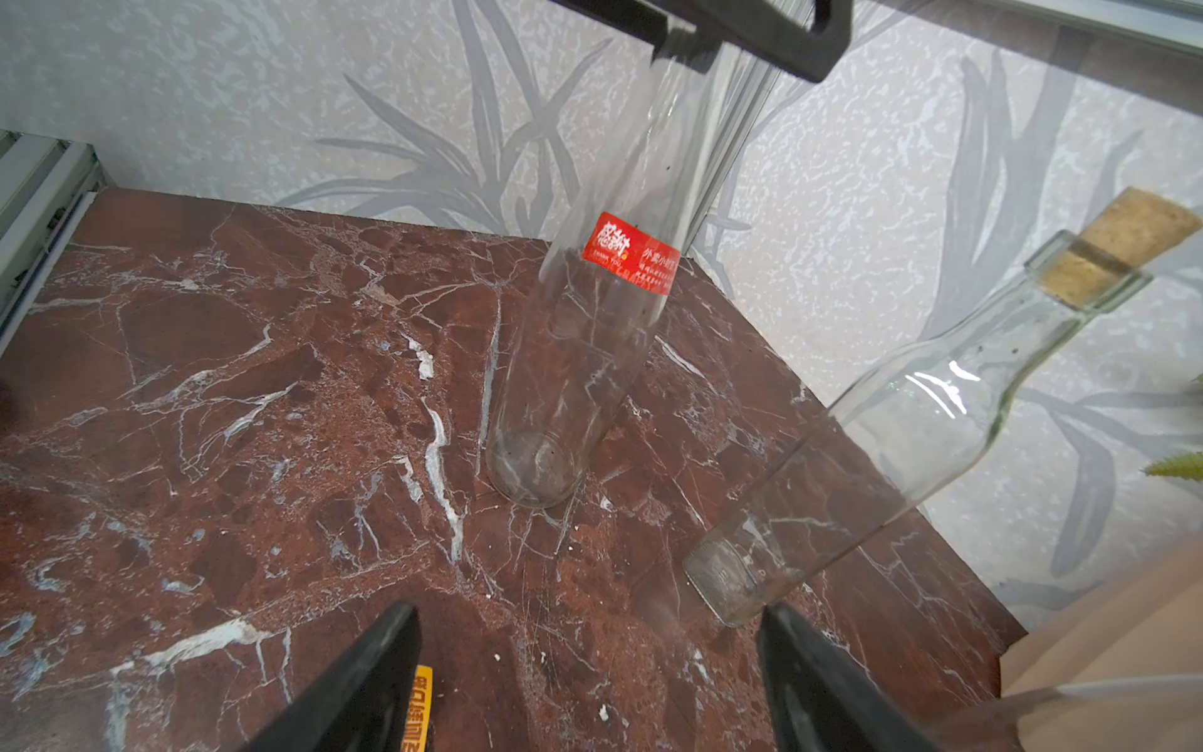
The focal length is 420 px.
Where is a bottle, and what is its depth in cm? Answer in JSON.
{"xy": [921, 413], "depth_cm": 18.4}
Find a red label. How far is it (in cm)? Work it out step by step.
Pixel: (620, 249)
Endpoints: (592, 233), (674, 275)
Size in pixels = √((674 − 592)² + (275 − 233)²) = 92 px
True size ≈ 3.9 cm
Depth = focal length × true size / size in pixels = 420 × 3.9 / 92 = 17.8 cm
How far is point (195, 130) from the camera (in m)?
0.419
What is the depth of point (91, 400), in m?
0.248
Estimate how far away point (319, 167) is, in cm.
47.9
